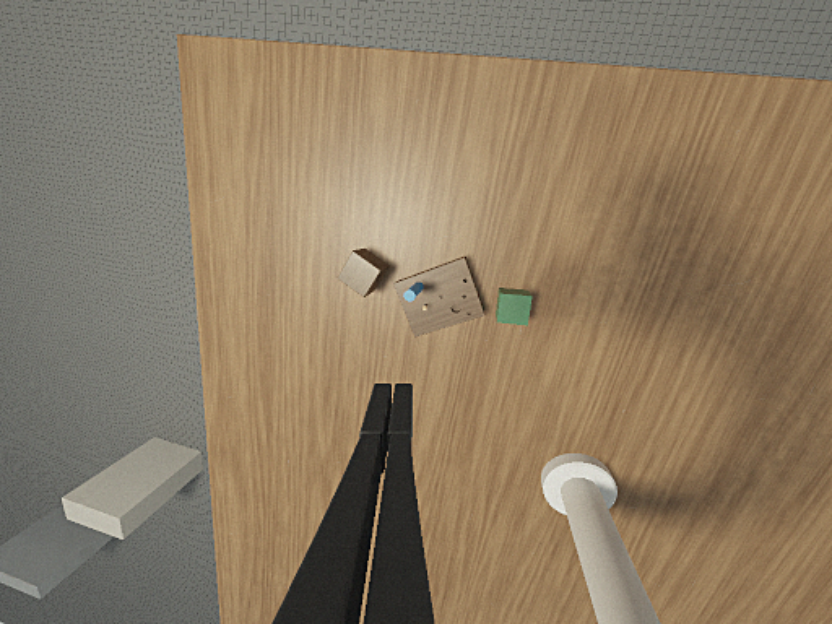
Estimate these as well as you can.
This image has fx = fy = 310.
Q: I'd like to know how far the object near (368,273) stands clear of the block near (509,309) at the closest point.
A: approximately 138 mm
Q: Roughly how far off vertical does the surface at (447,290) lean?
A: approximately 89 degrees
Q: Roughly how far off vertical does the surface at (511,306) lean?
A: approximately 90 degrees
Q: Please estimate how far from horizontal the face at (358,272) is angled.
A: approximately 0 degrees
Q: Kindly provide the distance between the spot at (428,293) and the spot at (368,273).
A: approximately 76 mm
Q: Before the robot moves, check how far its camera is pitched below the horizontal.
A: approximately 70 degrees
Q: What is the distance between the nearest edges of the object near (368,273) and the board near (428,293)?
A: approximately 17 mm
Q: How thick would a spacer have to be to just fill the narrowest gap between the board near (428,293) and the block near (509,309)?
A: approximately 13 mm
